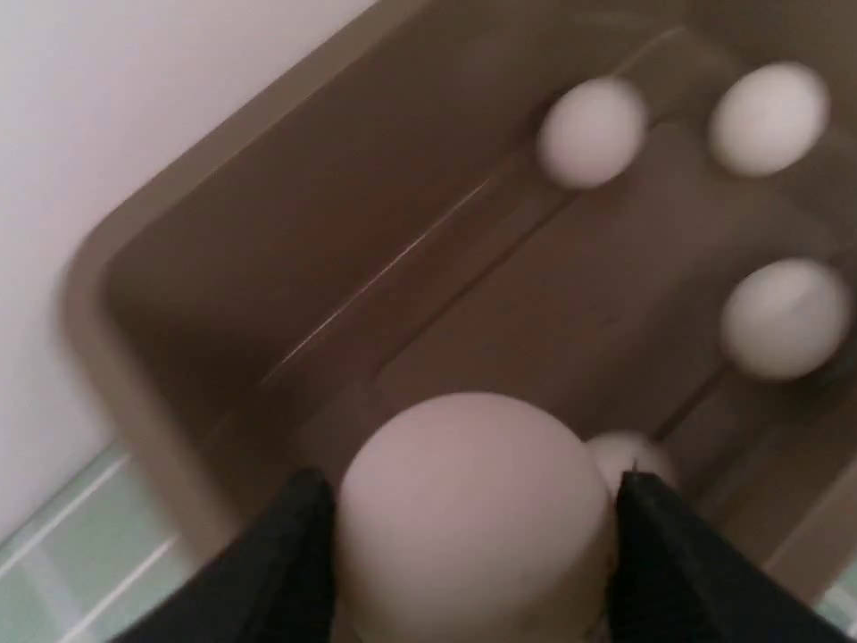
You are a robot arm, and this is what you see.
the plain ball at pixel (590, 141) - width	5.4 centimetres
